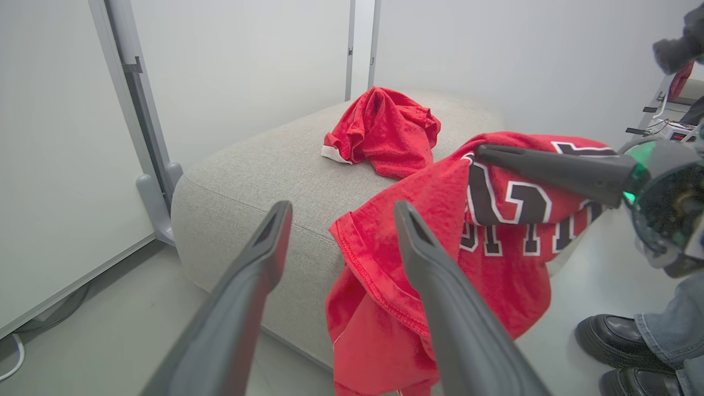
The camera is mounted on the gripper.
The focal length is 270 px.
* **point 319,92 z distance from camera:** 125 centimetres.
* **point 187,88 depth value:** 68 centimetres.
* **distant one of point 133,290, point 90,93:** Point 133,290.
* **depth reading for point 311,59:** 113 centimetres.
